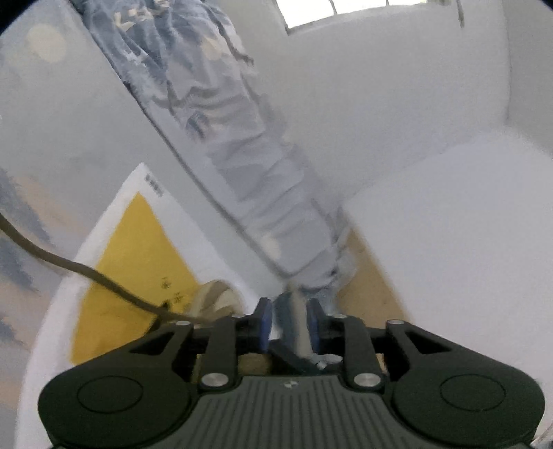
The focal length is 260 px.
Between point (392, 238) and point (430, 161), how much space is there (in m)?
0.787

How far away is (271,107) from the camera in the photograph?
40.24 inches

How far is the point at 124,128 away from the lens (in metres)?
0.290

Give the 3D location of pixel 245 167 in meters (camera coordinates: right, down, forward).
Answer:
(-0.142, -0.239, 0.793)

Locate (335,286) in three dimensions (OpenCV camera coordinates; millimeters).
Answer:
(212, 209, 1185)

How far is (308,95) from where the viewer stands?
121.5 cm

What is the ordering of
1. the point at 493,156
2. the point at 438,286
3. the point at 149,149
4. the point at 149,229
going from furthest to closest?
the point at 493,156 > the point at 438,286 > the point at 149,149 > the point at 149,229

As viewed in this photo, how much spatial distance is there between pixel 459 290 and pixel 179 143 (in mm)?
1381

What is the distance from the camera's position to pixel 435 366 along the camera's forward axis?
6.1 centimetres

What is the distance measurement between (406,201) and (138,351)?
1.751 meters

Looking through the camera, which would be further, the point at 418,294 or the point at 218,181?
the point at 418,294

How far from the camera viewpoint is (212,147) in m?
0.662

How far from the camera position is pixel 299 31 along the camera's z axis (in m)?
0.971

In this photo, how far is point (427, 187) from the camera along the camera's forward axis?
1.584 meters

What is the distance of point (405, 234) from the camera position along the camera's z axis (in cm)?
144.9

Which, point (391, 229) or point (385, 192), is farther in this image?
point (385, 192)

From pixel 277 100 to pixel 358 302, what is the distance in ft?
3.676

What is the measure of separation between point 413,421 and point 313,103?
4.752 feet

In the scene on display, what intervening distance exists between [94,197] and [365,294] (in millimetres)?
1273

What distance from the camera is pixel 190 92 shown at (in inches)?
21.49

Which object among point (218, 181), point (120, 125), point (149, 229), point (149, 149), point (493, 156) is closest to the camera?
point (149, 229)

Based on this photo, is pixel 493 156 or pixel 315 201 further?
pixel 493 156

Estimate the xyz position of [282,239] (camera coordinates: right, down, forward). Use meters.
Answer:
(-0.029, -0.009, 0.958)
